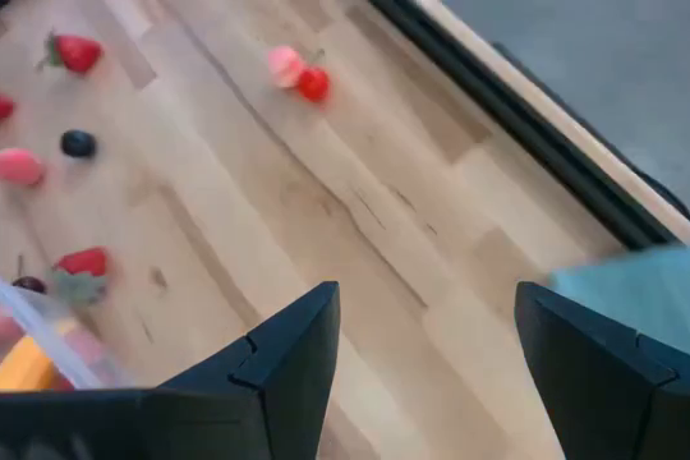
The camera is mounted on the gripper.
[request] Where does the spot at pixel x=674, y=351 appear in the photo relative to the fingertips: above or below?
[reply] In the photo, the spot at pixel x=674, y=351 is below the fingertips.
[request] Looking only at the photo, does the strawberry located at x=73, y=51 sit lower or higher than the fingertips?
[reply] In the photo, the strawberry located at x=73, y=51 appears higher than the fingertips.
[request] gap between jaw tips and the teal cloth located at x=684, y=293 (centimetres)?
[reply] Close to 20.9 centimetres.
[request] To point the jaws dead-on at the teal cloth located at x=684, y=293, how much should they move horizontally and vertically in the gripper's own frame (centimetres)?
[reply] Move 15.8 centimetres right and 6.6 centimetres down.
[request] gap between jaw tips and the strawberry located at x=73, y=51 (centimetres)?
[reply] Close to 43.5 centimetres.
